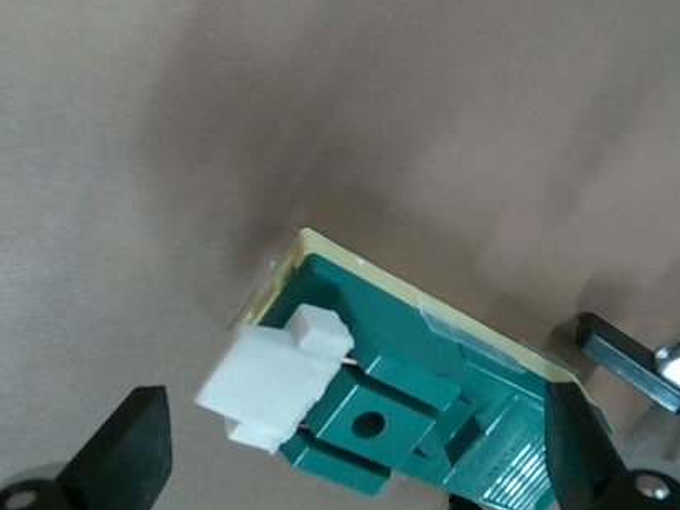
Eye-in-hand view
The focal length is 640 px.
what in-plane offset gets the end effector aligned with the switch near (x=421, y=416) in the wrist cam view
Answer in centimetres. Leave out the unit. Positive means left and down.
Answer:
-1.7, 0.8
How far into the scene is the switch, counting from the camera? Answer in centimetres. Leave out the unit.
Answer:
16.8
